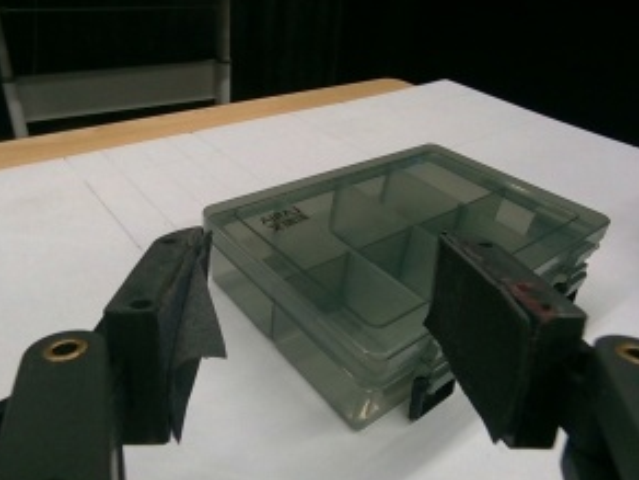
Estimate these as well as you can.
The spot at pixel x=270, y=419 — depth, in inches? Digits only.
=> 8.1
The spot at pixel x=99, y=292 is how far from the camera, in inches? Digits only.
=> 10.0
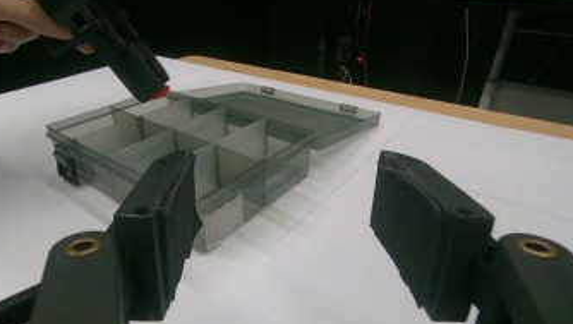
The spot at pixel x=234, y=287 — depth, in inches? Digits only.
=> 8.3
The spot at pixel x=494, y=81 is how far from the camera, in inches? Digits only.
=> 61.0
